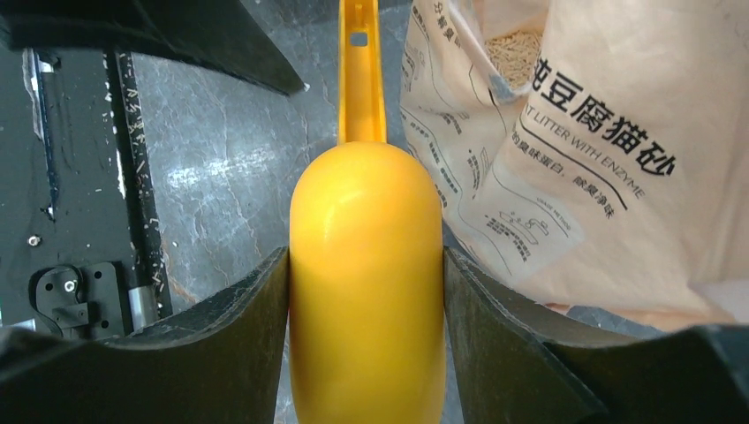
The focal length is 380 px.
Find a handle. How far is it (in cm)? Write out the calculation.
Pixel: (362, 124)
Edge pixels: (339, 71), (381, 71)
Size in pixels = 381 - 339 = 42 px
Actual size ≈ 2.0 cm
Depth = focal length × actual size / size in pixels = 380 × 2.0 / 42 = 18.1 cm
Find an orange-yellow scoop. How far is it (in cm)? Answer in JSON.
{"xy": [365, 240], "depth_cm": 12.4}
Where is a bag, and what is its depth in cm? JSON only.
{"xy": [586, 162], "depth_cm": 14.6}
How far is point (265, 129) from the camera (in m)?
0.335
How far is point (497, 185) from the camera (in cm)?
18.8
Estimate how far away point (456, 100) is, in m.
0.192
